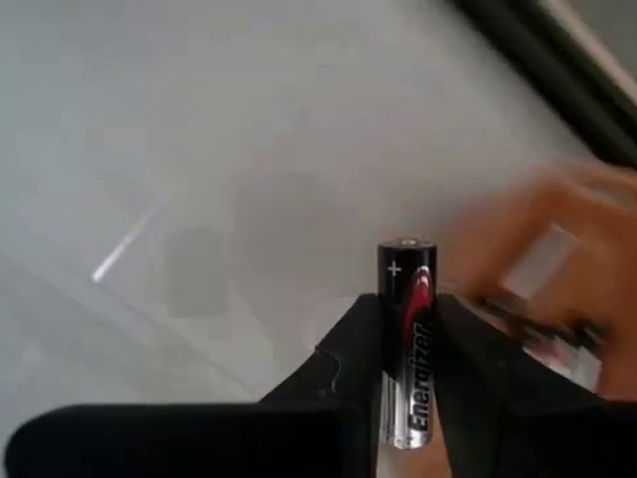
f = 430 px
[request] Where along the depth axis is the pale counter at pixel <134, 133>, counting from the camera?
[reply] 17.3cm.
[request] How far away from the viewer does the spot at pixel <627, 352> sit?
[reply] 17.7cm.
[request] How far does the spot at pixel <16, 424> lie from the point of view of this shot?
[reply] 17.6cm.
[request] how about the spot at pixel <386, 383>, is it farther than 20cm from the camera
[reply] No.
